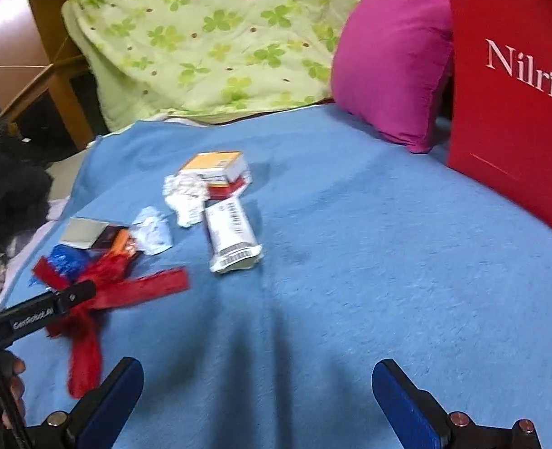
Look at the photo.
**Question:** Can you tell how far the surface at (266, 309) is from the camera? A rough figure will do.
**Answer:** 8 inches

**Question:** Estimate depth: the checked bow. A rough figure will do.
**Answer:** I can't find the checked bow in this picture.

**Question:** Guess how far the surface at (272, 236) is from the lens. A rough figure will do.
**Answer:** 11 inches

